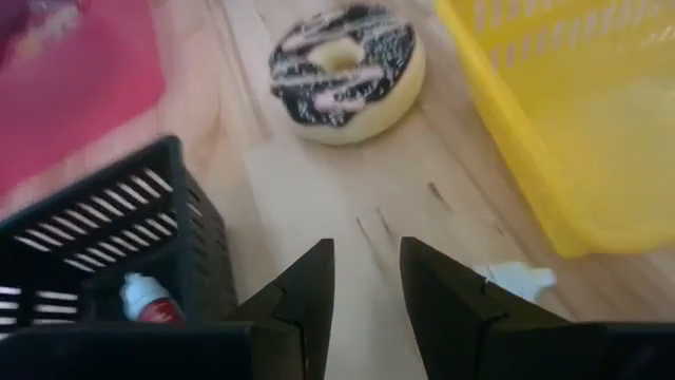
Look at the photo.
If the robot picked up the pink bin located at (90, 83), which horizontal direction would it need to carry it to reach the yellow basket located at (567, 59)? right
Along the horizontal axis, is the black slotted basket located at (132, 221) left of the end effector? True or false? true
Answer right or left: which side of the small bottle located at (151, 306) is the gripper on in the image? right
